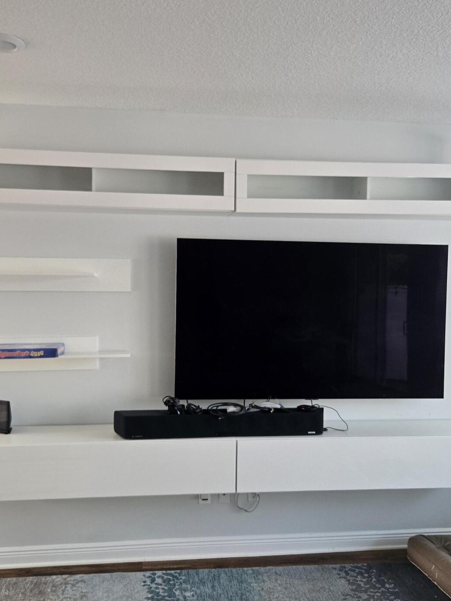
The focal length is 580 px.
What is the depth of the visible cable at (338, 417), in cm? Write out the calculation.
Opposite edges: (327, 404), (327, 431)
Physical size ≈ 15.7 cm
Size in pixels = 431 - 404 = 27 px
Distance from the camera = focal length · physical size / size in pixels = 580 · 15.7 / 27 = 337.3 cm
